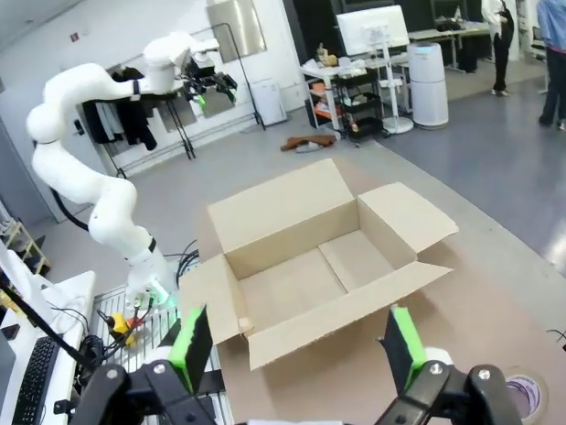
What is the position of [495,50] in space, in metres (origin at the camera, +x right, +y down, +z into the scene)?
(2.745, -2.109, 3.229)

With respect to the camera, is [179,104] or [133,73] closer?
[133,73]

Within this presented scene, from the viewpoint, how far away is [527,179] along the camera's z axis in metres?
2.109

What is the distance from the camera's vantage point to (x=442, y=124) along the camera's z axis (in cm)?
312.8

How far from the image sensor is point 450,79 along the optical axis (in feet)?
14.360

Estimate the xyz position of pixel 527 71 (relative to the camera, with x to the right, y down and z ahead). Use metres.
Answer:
(4.269, -2.488, 4.186)

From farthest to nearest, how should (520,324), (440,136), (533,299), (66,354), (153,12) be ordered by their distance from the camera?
(153,12) → (440,136) → (533,299) → (66,354) → (520,324)

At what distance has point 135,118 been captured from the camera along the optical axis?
3.628 m

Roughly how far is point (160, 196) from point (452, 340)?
3.374m

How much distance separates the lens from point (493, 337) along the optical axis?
0.490 metres

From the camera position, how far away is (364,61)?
10.323ft

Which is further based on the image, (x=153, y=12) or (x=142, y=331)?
(x=153, y=12)

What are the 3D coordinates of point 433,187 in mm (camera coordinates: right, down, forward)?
(1174, -200, 2355)

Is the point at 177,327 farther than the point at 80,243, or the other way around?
the point at 80,243

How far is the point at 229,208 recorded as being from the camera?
780 millimetres

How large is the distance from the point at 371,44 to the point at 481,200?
1851 mm

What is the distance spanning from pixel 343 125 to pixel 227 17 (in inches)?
84.68

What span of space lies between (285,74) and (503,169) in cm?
314.8

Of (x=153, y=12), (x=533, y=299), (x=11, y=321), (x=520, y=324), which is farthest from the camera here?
(x=153, y=12)

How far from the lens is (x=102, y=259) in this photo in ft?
8.890

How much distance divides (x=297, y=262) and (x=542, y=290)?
1519 millimetres

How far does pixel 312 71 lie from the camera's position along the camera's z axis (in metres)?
3.291

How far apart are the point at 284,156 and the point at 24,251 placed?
2.940 m
